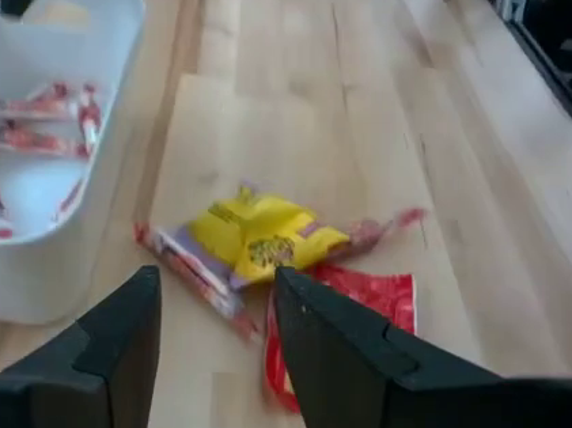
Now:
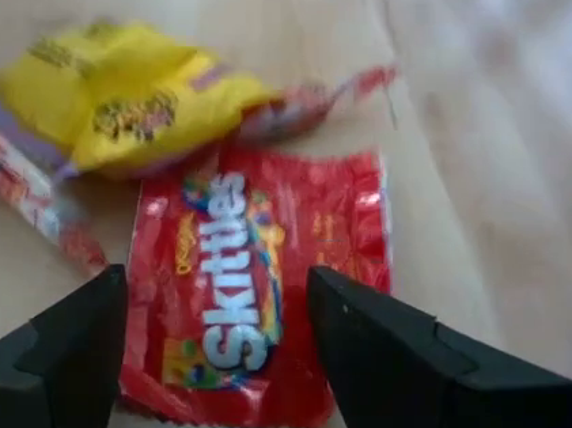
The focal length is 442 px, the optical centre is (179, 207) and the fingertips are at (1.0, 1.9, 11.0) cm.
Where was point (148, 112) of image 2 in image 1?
[279, 251]
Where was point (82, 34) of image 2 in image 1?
[239, 202]
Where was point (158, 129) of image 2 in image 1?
[285, 261]
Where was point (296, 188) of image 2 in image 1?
[361, 293]
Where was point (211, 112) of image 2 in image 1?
[312, 251]
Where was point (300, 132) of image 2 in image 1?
[363, 253]
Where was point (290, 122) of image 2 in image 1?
[356, 248]
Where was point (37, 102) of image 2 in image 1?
[215, 240]
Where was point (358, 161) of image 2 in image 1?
[399, 276]
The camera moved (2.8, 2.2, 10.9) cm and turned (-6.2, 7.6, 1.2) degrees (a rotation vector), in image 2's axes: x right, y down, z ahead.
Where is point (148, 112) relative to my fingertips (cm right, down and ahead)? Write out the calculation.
Same point in image 1: (279, 251)
Lens distortion: small
Corrected for the turn = (279, 251) rotated by (6.2, -7.6, -1.2) degrees = (219, 201)
Shift in y = 201 - 112 = 89 px
Pixels from centre = 201 - 207 = -6 px
Depth = (focal length * move down - pixels from centre * move ahead) / shift = (442 * 2.2 - (-6) * 10.9) / 89 = (972.4 - (-65.4)) / 89 = 1037.8 / 89 = 11.7 cm
Right of the camera = (x - centre x) * depth / focal length = (148 - 179) * 11.7 / 442 = -0.8 cm
Down from the camera = (y - centre y) * depth / focal length = (112 - 207) * 11.7 / 442 = -2.5 cm
From the fingertips = (right, down, depth) - fingertips = (-0.8, -2.5, 11.7) - (1.0, 1.9, 11.0) = (-1.8, -4.4, 0.7) cm
Is that point where the fingertips would close? no
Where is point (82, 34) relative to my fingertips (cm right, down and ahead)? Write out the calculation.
Same point in image 1: (239, 202)
Lens distortion: small
Corrected for the turn = (239, 202) rotated by (6.2, -7.6, -1.2) degrees = (180, 153)
Shift in y = 153 - 34 = 119 px
Pixels from centre = 153 - 207 = -54 px
Depth = (focal length * move down - pixels from centre * move ahead) / shift = (442 * 2.2 - (-54) * 10.9) / 119 = (972.4 - (-588.6)) / 119 = 1561 / 119 = 13.1 cm
Right of the camera = (x - centre x) * depth / focal length = (82 - 179) * 13.1 / 442 = -2.9 cm
Down from the camera = (y - centre y) * depth / focal length = (34 - 207) * 13.1 / 442 = -5.1 cm
From the fingertips = (right, down, depth) - fingertips = (-2.9, -5.1, 13.1) - (1.0, 1.9, 11.0) = (-3.9, -7.0, 2.1) cm
Is that point where the fingertips would close? no
